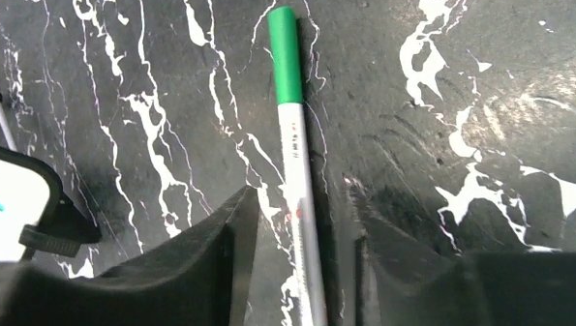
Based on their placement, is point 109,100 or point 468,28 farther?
point 109,100

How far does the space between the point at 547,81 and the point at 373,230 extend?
8.2 cm

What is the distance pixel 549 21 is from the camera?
0.128 metres

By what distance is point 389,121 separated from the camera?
160 millimetres

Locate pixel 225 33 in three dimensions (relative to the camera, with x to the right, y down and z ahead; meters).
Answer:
(-0.031, -0.065, 0.209)

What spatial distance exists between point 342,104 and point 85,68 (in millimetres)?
191

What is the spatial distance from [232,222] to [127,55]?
183mm

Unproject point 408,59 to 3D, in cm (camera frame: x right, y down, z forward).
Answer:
(4.6, -3.9, 15.6)

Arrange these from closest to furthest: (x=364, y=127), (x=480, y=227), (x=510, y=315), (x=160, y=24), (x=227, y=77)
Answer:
(x=510, y=315) → (x=480, y=227) → (x=364, y=127) → (x=227, y=77) → (x=160, y=24)

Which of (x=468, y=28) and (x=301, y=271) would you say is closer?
(x=468, y=28)

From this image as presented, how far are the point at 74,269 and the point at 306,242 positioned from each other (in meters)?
0.187

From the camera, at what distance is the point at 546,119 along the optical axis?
12.9cm

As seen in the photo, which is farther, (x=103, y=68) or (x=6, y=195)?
(x=103, y=68)

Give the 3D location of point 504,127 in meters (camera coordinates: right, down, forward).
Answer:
(0.074, -0.012, 0.136)

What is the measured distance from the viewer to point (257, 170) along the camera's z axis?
0.198 metres

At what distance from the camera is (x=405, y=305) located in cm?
4.8

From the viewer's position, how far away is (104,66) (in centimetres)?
26.8

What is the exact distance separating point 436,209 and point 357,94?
0.179 ft

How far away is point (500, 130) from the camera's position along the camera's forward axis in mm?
137

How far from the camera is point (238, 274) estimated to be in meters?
0.116

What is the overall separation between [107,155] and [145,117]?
1.64 inches

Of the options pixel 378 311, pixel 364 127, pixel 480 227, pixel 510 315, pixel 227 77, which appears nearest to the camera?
pixel 510 315

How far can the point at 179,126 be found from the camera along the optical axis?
0.228 meters
